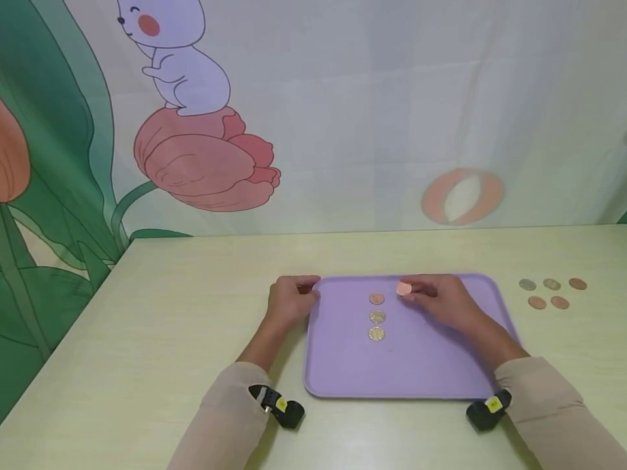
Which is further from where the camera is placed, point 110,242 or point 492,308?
point 110,242

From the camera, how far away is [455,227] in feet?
2.132

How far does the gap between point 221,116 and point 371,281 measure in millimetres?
379

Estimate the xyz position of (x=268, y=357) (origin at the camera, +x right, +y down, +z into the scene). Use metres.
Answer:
(-0.057, 0.174, 0.437)

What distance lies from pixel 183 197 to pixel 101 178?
0.148 meters

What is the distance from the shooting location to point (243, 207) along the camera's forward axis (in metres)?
0.660

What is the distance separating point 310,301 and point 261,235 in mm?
230

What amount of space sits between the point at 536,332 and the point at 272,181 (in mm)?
488

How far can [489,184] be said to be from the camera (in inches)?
22.64

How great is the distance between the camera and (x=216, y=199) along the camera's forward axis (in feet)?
2.135

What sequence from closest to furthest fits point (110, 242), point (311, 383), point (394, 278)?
point (311, 383), point (394, 278), point (110, 242)

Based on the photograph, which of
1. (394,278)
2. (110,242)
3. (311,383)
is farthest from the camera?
(110,242)

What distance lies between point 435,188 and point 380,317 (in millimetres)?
270

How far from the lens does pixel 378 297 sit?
55.3cm

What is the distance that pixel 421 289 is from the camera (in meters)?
0.513

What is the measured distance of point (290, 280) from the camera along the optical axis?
1.720ft

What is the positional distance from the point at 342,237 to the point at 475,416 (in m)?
0.363

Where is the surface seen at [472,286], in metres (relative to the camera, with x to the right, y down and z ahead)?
(0.260, 0.095, 0.539)

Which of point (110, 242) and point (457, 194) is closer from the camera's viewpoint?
point (457, 194)

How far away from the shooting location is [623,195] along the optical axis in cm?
56.7

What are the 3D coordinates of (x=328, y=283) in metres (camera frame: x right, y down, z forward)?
(0.027, 0.094, 0.583)

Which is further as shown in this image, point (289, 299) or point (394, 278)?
point (394, 278)

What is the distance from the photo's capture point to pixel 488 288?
0.532m
